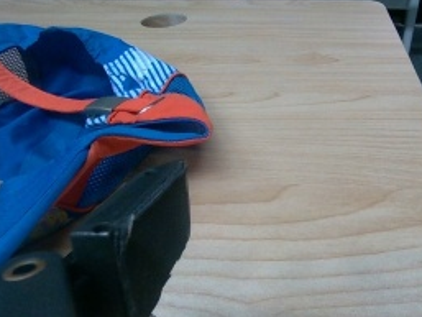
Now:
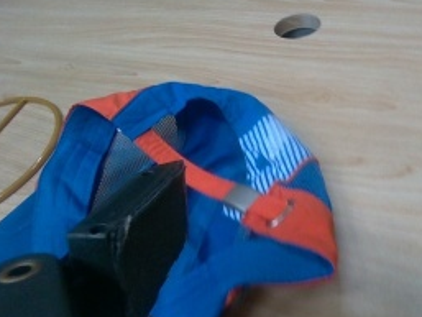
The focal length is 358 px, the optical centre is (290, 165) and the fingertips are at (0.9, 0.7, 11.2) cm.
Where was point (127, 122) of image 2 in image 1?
out of view
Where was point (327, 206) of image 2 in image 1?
[200, 102]
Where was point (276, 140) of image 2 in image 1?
[144, 61]
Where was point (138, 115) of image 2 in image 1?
out of view
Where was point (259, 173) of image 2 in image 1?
[126, 92]
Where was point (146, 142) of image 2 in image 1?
out of view
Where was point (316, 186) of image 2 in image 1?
[186, 90]
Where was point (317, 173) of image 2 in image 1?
[187, 82]
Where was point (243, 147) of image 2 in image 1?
[109, 71]
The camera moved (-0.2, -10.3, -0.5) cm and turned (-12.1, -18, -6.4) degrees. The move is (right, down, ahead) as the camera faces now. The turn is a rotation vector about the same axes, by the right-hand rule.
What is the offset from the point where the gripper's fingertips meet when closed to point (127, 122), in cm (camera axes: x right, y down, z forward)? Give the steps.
Match in image 1: out of view, so can't triangulate
Depth ≈ 23.5 cm
Right of the camera = (x − centre x) × depth ÷ focal length = (127 − 290) × 23.5 ÷ 358 = -10.7 cm
Down from the camera = (y − centre y) × depth ÷ focal length = (122 − 165) × 23.5 ÷ 358 = -2.8 cm
From the fingertips = (right, down, depth) − fingertips = (-10.7, -2.8, 23.5) − (0.9, 0.7, 11.2) = (-11.6, -3.5, 12.3) cm
Between the fingers? no
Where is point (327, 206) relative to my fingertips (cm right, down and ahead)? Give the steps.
Match in image 1: (200, 102)
Lens distortion: small
Without the rotation = (200, 102) rotated by (12.1, 18, 6.4) degrees = (325, 18)
Shift in y = 18 − 206 = -188 px
Pixels from centre = 18 − 165 = -147 px
Depth = (focal length × move down − pixels from centre × move ahead) ÷ shift = (358 × (-10.3) − (-147) × (-0.5)) ÷ (-188) = (-3687.4 − 73.5) ÷ (-188) = -3760.9 ÷ (-188) = 20.0 cm
Right of the camera = (x − centre x) × depth ÷ focal length = (327 − 290) × 20.0 ÷ 358 = 2.1 cm
Down from the camera = (y − centre y) × depth ÷ focal length = (206 − 165) × 20.0 ÷ 358 = 2.3 cm
From the fingertips = (right, down, depth) − fingertips = (2.1, 2.3, 20.0) − (0.9, 0.7, 11.2) = (1.2, 1.6, 8.8) cm
Between the fingers? no
